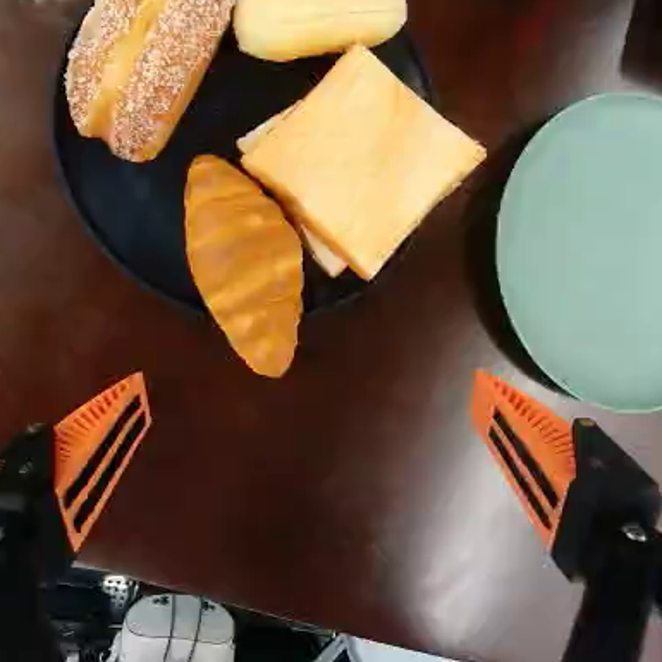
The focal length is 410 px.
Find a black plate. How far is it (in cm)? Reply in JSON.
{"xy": [129, 207], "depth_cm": 26.3}
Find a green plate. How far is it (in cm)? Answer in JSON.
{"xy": [628, 257], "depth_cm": 33.2}
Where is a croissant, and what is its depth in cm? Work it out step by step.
Location: (243, 265)
Edges: (240, 171), (249, 366)
Span in pixels = √((249 - 240)² + (366 - 171)²) = 195 px
Actual span ≈ 11.8 cm
Distance = focal length · actual span / span in pixels = 410 · 11.8 / 195 = 24.8 cm
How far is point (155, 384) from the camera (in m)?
0.271
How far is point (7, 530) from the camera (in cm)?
10.2
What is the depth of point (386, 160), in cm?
25.4
